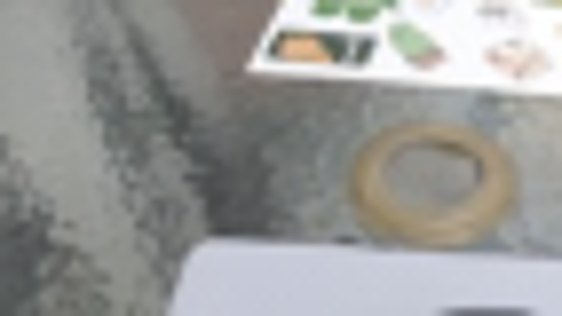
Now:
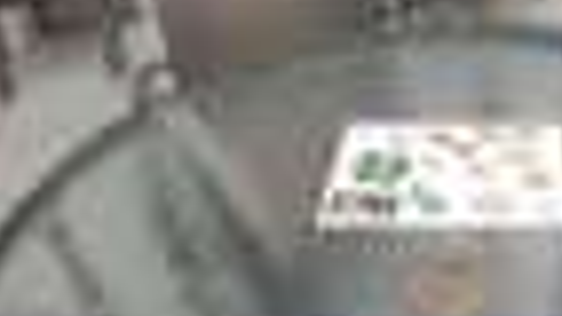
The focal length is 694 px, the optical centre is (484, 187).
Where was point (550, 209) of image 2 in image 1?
out of view
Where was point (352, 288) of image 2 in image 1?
[287, 172]
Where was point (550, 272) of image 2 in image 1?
out of view
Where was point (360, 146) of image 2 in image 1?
out of view
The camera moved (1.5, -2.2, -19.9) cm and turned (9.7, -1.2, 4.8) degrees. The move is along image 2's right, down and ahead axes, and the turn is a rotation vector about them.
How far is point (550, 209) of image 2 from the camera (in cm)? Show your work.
In image 1: out of view, so can't triangulate
Estimated depth ≈ 59.1 cm
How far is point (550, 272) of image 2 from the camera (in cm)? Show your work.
In image 1: out of view, so can't triangulate
Estimated depth ≈ 53.0 cm
